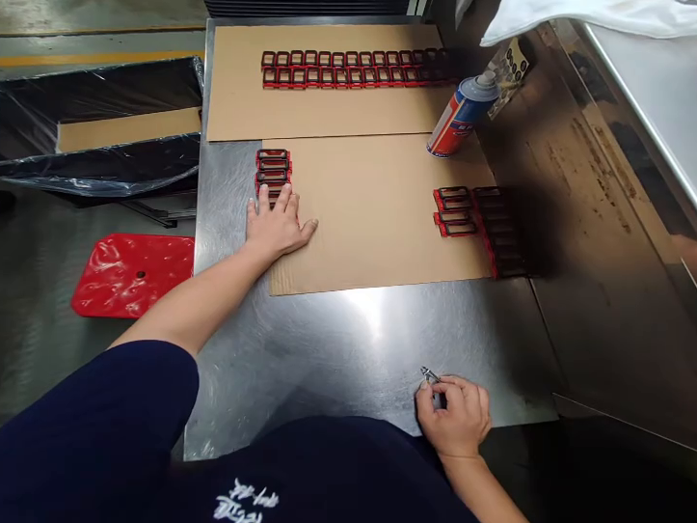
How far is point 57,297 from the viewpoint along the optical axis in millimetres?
1346

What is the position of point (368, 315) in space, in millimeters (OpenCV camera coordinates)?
(34, 116, 524)

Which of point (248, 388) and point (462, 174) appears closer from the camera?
point (248, 388)

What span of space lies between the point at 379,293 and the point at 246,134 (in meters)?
0.489

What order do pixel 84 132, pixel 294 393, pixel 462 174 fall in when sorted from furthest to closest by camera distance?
pixel 84 132, pixel 462 174, pixel 294 393

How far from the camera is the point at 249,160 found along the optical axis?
0.580 meters

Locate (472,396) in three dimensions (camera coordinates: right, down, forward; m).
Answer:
(0.174, 0.248, 0.461)

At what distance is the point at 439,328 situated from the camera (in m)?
0.523

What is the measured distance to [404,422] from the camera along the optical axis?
1.623ft

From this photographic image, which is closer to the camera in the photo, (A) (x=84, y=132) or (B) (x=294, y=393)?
(B) (x=294, y=393)

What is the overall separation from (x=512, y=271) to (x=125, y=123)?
50.44 inches

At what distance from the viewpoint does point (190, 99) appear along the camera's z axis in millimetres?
873

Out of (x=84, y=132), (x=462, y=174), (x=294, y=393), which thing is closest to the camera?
(x=294, y=393)

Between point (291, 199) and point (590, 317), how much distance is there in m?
0.495

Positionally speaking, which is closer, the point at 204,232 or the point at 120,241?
the point at 204,232

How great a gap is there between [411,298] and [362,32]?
798mm

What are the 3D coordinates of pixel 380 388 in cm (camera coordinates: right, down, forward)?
(4.9, 25.6, 50.5)

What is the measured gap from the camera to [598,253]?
15.38 inches

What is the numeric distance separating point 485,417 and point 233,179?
2.139 feet

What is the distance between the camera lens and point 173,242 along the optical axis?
36.32 inches

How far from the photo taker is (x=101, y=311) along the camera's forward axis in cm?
88.1

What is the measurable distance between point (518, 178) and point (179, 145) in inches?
30.68

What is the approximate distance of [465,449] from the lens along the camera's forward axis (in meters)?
0.444
